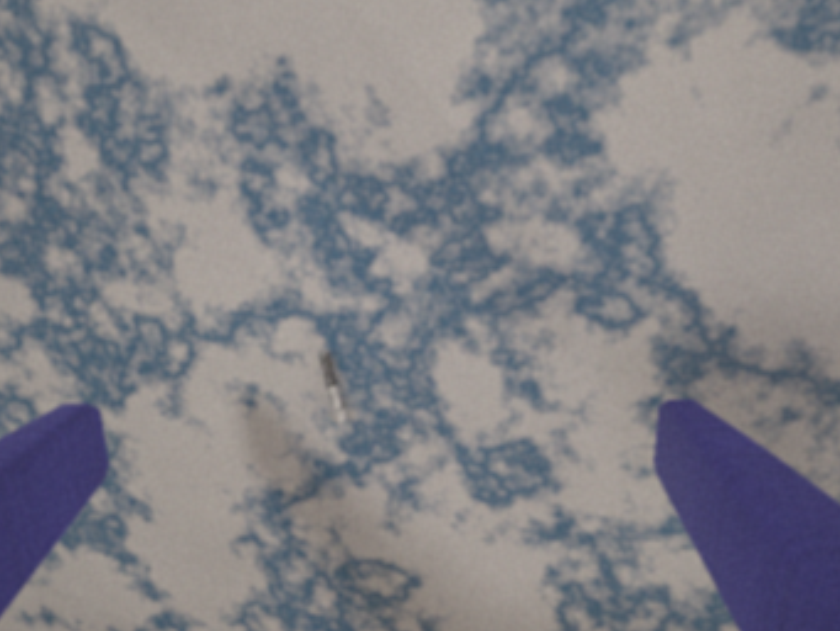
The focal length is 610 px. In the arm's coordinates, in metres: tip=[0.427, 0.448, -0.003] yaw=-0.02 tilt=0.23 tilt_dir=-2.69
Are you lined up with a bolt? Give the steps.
Bolt: pixel (331, 388)
Where the gripper would land: (415, 357)
Offset right in the image ≈ -0.020 m
Offset up in the image ≈ -0.008 m
Image right, in the arm's axes = (cos(yaw), sin(yaw)) = (cos(-0.02), sin(-0.02)) = (1.000, -0.020)
Image up, in the arm's axes = (-sin(yaw), cos(yaw)) = (0.020, 1.000)
Move = offset right · image right + offset up · image up = -0.020 · (1.000, -0.020) + (-0.008) · (0.020, 1.000) = (-0.020, -0.008) m
Goal = tip + move = (0.427, 0.448) + (-0.020, -0.008) = (0.407, 0.440) m
Distance to move = √((-0.020)² + (-0.008)²) = 0.022 m
Lined up (within 0.02 m)? 0.022 ≥ 0.02, so no
